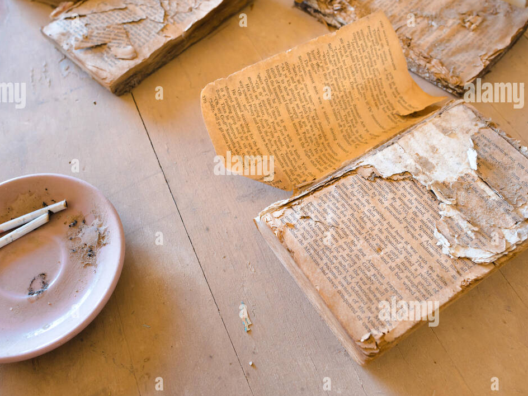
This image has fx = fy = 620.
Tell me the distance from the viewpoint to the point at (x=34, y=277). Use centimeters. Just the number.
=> 39.6
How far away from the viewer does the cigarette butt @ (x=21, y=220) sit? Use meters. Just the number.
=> 0.406
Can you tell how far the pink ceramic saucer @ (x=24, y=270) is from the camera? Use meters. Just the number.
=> 0.399
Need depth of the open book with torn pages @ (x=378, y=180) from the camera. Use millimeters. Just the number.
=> 392
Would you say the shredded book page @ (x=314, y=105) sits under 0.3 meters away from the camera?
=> no
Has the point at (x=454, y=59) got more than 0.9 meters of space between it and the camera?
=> no
